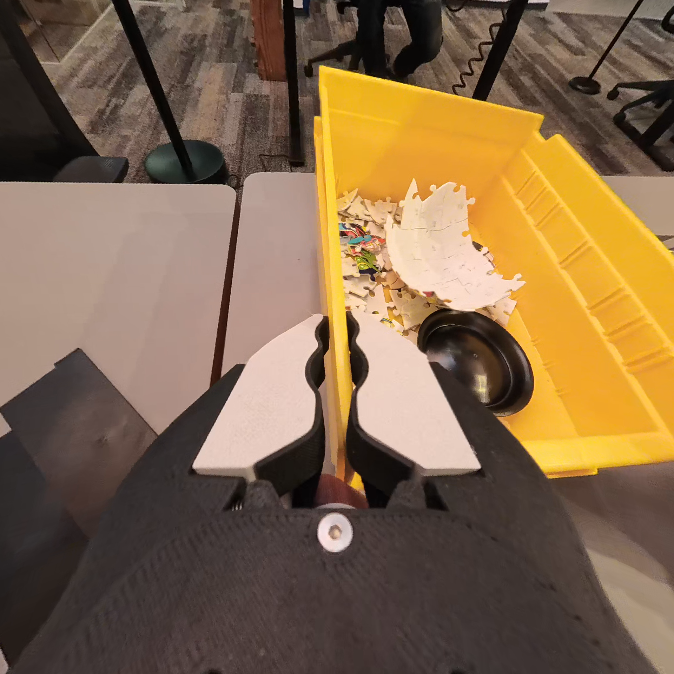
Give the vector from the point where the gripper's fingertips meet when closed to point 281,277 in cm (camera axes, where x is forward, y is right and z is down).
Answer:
(18.3, -6.4, -5.8)

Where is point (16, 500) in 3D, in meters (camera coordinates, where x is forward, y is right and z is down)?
(0.216, -0.244, 0.125)

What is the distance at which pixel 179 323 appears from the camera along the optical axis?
0.30 metres

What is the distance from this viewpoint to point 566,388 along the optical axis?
223 mm

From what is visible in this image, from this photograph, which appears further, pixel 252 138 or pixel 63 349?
pixel 252 138

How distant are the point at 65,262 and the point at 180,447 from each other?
39.2 centimetres

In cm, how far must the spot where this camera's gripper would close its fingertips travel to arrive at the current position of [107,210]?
40.7

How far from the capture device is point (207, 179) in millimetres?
1341

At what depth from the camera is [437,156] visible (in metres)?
0.28

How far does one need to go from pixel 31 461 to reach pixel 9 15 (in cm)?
70.0

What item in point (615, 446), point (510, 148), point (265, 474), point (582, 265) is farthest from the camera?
point (510, 148)

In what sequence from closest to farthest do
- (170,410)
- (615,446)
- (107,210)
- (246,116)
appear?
(615,446) → (170,410) → (107,210) → (246,116)

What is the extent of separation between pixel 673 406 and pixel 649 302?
64 mm

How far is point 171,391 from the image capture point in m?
0.26

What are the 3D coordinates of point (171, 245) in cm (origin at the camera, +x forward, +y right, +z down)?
(34.6, -20.3, -11.2)

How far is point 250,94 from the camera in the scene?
189.8 centimetres

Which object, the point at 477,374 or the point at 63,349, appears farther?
the point at 63,349

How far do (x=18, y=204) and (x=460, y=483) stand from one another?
569mm

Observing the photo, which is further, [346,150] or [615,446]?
[346,150]

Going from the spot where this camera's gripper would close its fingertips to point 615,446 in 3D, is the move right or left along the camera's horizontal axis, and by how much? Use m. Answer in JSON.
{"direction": "right", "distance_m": 0.151}

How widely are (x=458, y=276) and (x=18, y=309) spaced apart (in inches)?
17.28

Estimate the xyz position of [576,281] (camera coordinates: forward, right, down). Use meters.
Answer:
(0.220, 0.186, -0.043)

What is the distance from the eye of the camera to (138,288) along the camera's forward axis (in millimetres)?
314

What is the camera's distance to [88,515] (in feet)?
0.70

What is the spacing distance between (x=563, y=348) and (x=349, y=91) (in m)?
0.27

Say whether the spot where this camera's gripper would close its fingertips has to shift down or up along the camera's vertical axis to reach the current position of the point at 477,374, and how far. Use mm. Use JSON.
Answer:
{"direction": "down", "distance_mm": 39}

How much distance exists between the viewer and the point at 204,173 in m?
1.37
